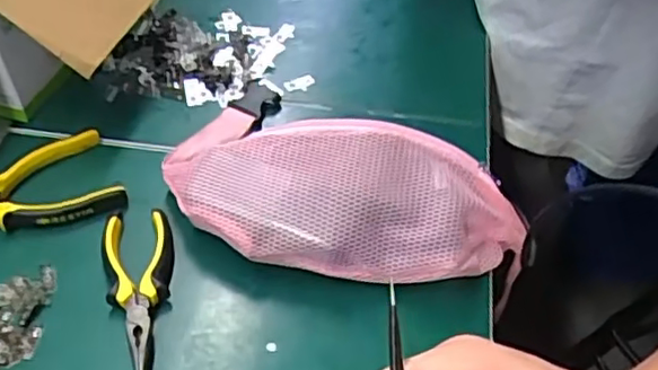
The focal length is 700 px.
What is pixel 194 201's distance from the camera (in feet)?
1.734

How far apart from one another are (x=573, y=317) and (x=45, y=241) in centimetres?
90.5

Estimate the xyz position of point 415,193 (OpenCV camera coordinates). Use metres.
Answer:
(0.065, 0.006, 0.528)

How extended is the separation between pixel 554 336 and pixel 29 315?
0.917 metres

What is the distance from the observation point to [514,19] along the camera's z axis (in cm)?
69.6

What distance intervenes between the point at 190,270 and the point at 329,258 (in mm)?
113

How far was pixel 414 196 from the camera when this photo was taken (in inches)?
20.73

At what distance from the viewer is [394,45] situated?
71.4cm

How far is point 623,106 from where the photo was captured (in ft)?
2.355

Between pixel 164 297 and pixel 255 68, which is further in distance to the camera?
pixel 255 68

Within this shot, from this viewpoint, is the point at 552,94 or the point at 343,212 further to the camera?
the point at 552,94

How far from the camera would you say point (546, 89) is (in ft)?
2.362

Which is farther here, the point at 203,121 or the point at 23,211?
the point at 203,121

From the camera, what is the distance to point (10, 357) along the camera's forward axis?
48.4 cm

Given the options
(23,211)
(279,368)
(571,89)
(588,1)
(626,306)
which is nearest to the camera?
(279,368)

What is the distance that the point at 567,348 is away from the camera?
120.5 cm

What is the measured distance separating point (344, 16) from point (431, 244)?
329mm

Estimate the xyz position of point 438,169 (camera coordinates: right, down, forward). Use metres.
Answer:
(0.084, -0.012, 0.546)

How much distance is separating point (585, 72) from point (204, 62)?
1.219 feet

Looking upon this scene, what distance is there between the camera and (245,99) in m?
0.649

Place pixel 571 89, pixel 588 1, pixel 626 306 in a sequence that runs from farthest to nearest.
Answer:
pixel 626 306 → pixel 571 89 → pixel 588 1

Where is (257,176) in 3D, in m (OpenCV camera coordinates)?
(-0.055, -0.007, 0.533)

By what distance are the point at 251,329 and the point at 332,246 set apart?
3.44 inches
